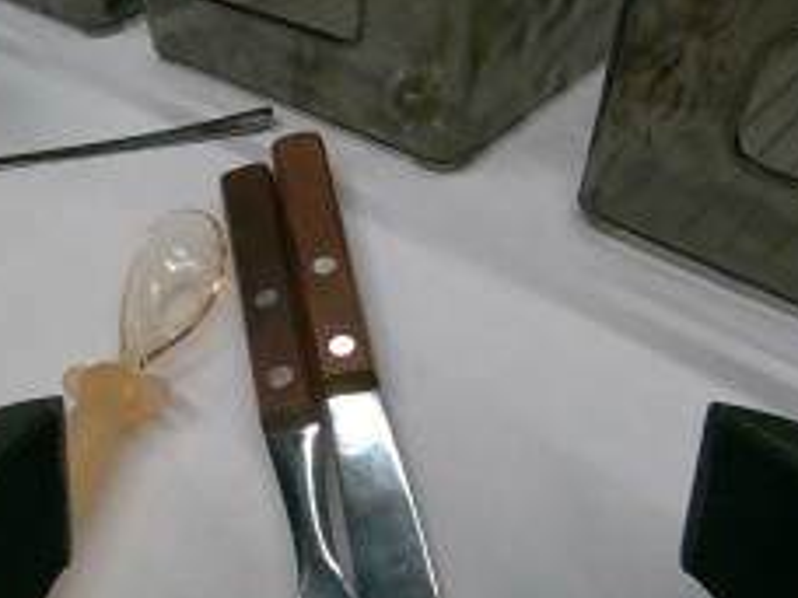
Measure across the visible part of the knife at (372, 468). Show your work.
Physical size ≈ 1.3 cm
Edges: (339, 477), (400, 461)
Size in the image = sqrt((400 - 339)^2 + (477 - 461)^2) = 63 px
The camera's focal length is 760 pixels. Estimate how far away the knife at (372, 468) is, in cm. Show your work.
Distance = focal length * physical size / size in the image = 760 * 1.3 / 63 = 15.7 cm
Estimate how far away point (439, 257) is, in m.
0.206
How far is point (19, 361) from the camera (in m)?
0.194
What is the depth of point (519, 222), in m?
0.212
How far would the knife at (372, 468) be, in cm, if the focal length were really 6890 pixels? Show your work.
Distance = focal length * physical size / size in the image = 6890 * 1.3 / 63 = 142.2 cm
